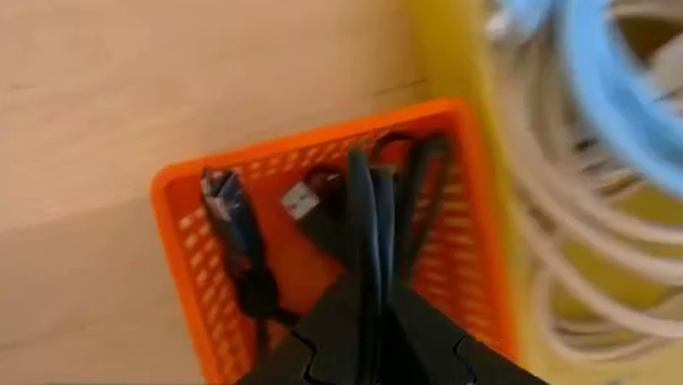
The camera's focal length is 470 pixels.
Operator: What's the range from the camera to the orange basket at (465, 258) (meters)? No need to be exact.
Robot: 0.19 m
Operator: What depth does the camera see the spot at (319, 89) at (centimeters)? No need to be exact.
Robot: 22 cm
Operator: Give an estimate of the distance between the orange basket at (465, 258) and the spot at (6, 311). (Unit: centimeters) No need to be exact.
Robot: 19 cm
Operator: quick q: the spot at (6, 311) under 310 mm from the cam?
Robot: yes
